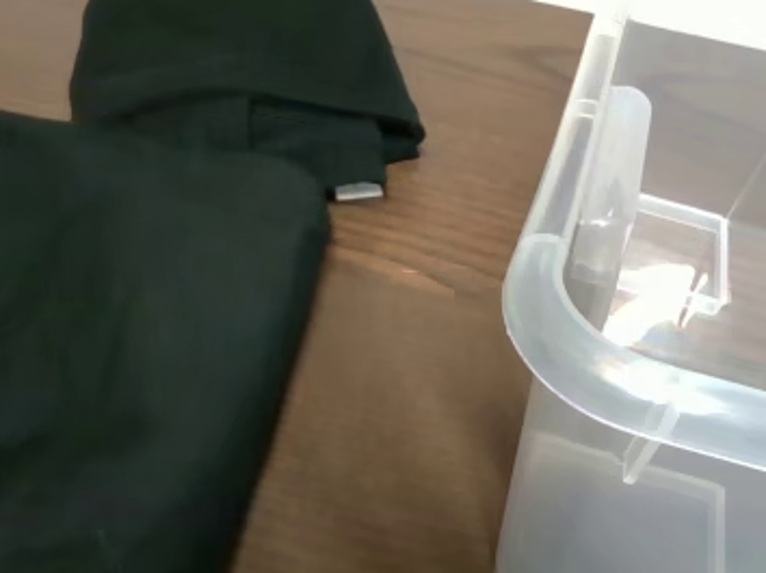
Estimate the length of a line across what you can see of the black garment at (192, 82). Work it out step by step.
Physical size ≈ 15.7 cm
Edges: (72, 82), (401, 82)
Size in pixels = 401 - 72 = 329 px
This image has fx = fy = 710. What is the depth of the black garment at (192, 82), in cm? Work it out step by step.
Distance from the camera = focal length * physical size / size in pixels = 710 * 15.7 / 329 = 33.9 cm
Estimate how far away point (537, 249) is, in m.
0.136
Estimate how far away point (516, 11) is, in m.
0.530
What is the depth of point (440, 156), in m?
0.388
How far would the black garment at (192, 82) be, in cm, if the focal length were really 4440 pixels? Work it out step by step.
Distance from the camera = focal length * physical size / size in pixels = 4440 * 15.7 / 329 = 211.9 cm
